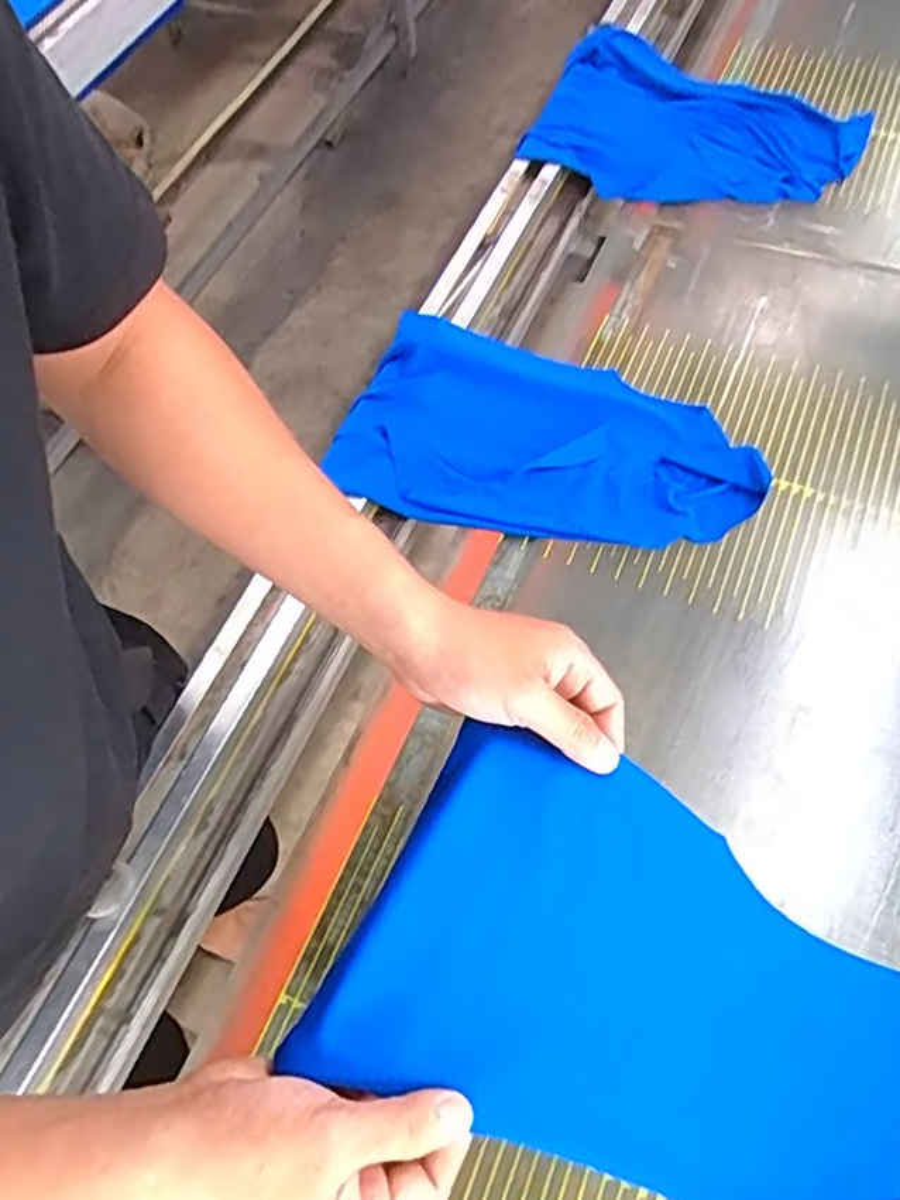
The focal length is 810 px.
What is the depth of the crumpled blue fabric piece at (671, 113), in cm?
88.5
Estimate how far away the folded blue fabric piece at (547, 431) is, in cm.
69.4
